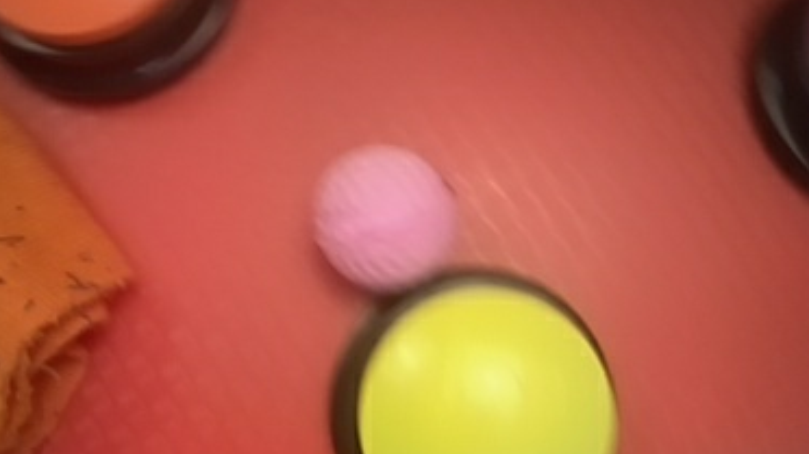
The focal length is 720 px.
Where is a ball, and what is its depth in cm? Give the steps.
Location: (383, 213)
Edges: (343, 157), (421, 274)
Apparent size = sqrt((421 - 343)^2 + (274 - 157)^2) = 141 px
Actual size: about 4.3 cm
Distance from the camera = focal length * actual size / apparent size = 720 * 4.3 / 141 = 22.0 cm
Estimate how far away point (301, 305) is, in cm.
23.8
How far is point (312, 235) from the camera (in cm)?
23.7
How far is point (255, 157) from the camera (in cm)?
23.7
